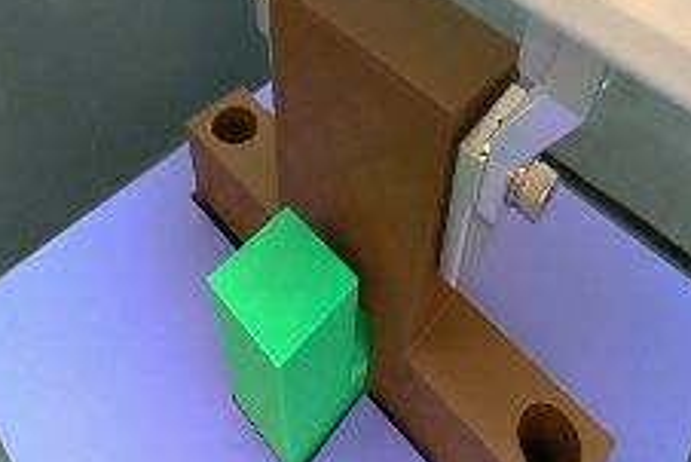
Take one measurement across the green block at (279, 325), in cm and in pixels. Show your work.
Actual size ≈ 6.1 cm
Edges: (223, 263), (350, 404)
Apparent size = √((350 − 223)² + (404 − 263)²) = 190 px
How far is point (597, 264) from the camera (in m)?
0.21
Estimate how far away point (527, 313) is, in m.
0.20
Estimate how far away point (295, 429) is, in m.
0.14
